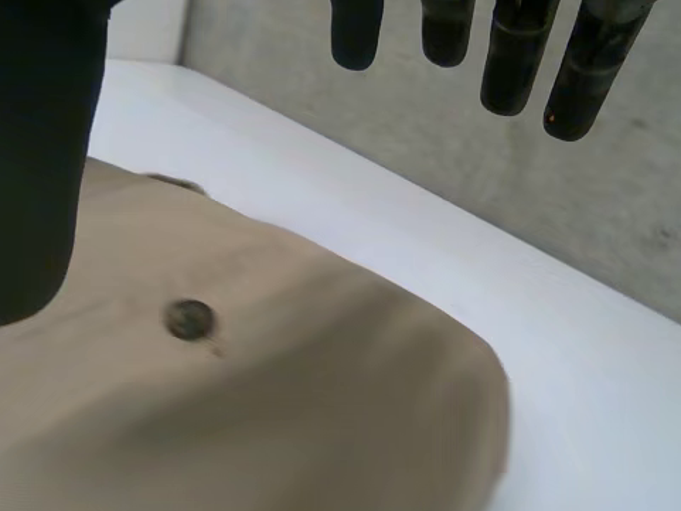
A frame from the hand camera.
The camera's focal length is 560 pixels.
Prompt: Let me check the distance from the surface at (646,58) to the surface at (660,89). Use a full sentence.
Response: The distance from the surface at (646,58) to the surface at (660,89) is 0.035m.

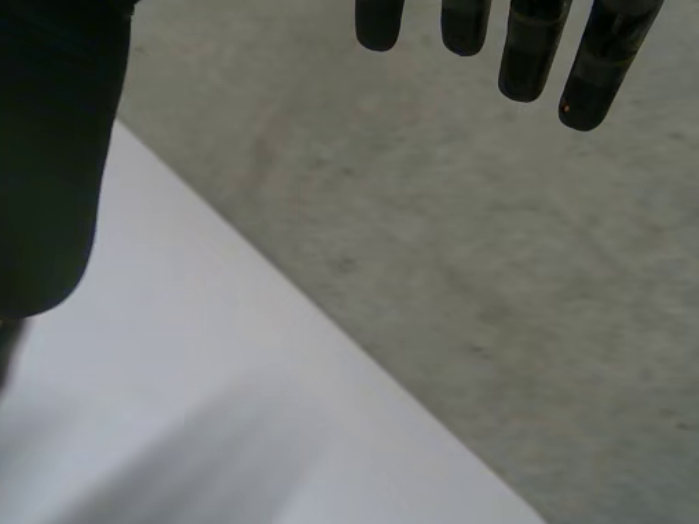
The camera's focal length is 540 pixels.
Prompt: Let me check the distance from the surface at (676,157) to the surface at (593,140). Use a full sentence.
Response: The distance from the surface at (676,157) to the surface at (593,140) is 0.089m.

